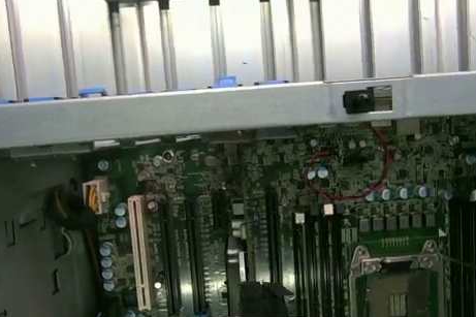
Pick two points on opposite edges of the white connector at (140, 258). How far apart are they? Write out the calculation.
Actual size ≈ 8.8 cm
Edges: (135, 195), (145, 309)
Size in the image = √((145 − 135)² + (309 − 195)²) = 114 px
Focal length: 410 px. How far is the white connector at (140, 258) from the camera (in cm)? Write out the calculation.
Distance from the camera = focal length × actual size ÷ size in the image = 410 × 8.8 ÷ 114 = 31.6 cm
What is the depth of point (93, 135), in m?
0.157
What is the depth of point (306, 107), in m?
0.159
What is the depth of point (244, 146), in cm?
31.0
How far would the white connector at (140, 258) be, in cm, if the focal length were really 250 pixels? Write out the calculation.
Distance from the camera = focal length × actual size ÷ size in the image = 250 × 8.8 ÷ 114 = 19.3 cm
